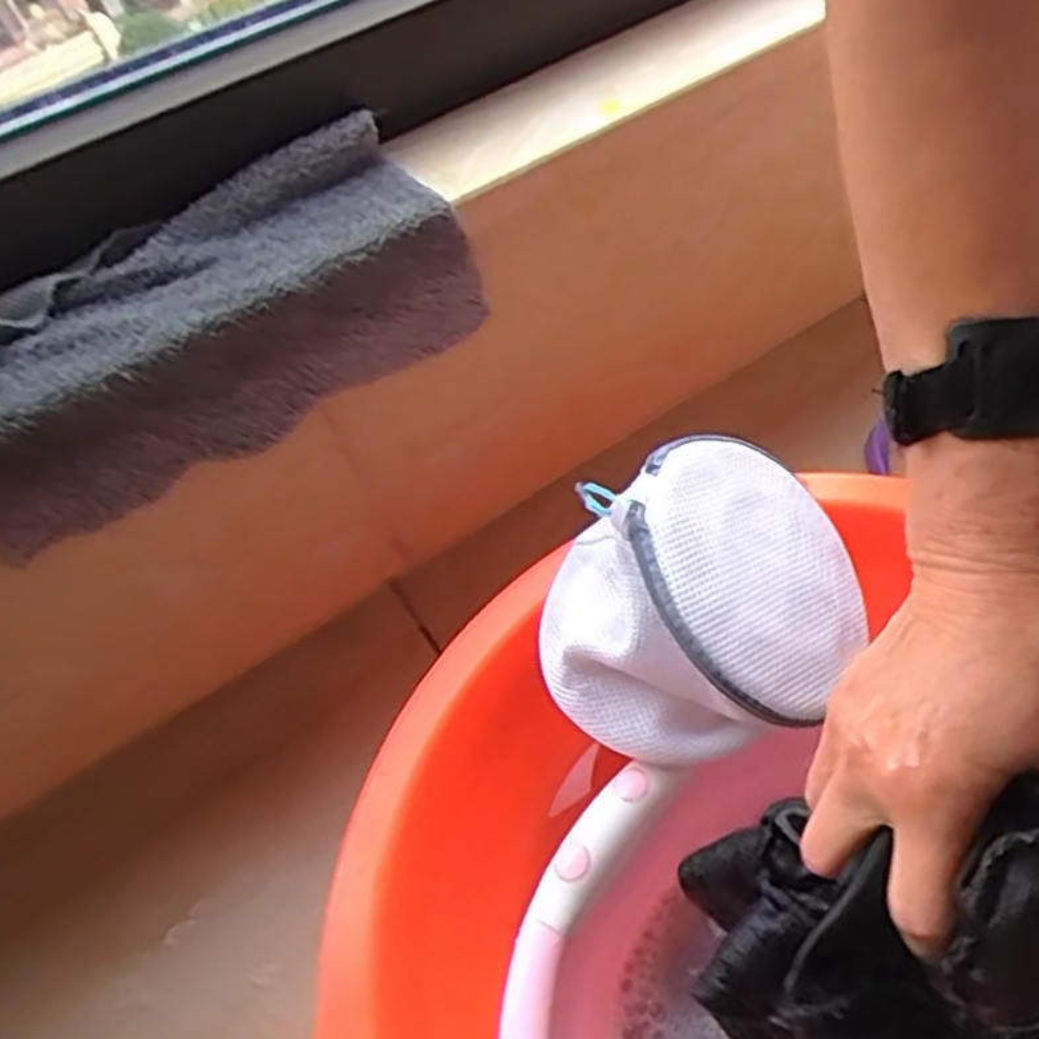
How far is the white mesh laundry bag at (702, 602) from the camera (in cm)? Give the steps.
Edges: (537, 631), (868, 629)
Actual span ~ 17.7 cm
Span in the image = sqrt((868 - 537)**2 + (631 - 629)**2) = 331 px
Focal length ~ 910 px
Depth = focal length * actual span / span in the image = 910 * 17.7 / 331 = 48.7 cm
